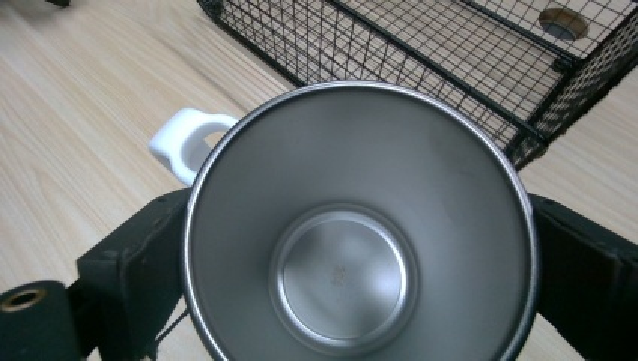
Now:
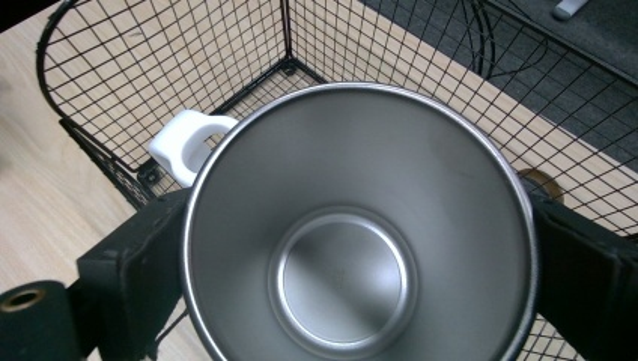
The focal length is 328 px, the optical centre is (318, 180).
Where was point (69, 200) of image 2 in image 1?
[141, 26]
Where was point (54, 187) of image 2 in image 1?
[127, 18]
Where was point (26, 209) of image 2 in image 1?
[103, 33]
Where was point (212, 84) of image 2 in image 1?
out of view
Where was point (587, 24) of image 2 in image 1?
out of view
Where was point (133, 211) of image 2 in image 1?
[199, 33]
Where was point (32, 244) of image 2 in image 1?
[110, 56]
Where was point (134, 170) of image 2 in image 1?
[200, 0]
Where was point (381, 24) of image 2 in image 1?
out of view
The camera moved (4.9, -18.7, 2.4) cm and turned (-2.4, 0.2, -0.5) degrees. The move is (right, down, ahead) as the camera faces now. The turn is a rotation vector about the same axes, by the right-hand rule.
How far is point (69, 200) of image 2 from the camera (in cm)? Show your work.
Same point in image 1: (141, 26)
Lens distortion: small
With the camera's turn undone = (141, 26) rotated by (2.4, -0.2, 0.5) degrees = (137, 7)
Shift in y = 7 - 200 = -193 px
Pixels from centre = 7 - 180 = -173 px
Depth = (focal length * move down - pixels from centre * move ahead) / shift = (328 * (-18.7) - (-173) * 2.4) / (-193) = (-6133.6 - (-415.2)) / (-193) = -5718.4 / (-193) = 29.6 cm
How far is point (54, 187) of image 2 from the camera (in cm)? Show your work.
Same point in image 1: (127, 18)
Lens distortion: small
With the camera's turn undone = (127, 18) rotated by (2.4, -0.2, 0.5) degrees = (123, -2)
Shift in y = -2 - 187 = -189 px
Pixels from centre = -2 - 180 = -182 px
Depth = (focal length * move down - pixels from centre * move ahead) / shift = (328 * (-18.7) - (-182) * 2.4) / (-189) = (-6133.6 - (-436.8)) / (-189) = -5696.8 / (-189) = 30.1 cm
